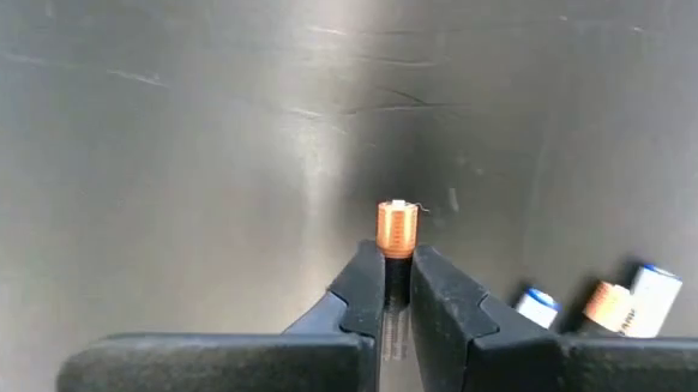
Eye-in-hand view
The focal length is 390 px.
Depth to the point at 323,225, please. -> Approximately 12.9 cm.
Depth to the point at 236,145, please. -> Approximately 12.6 cm.
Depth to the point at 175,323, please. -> Approximately 14.2 cm.
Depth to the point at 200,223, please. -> Approximately 13.3 cm.
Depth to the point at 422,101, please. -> Approximately 11.8 cm.
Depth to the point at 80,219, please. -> Approximately 13.6 cm.
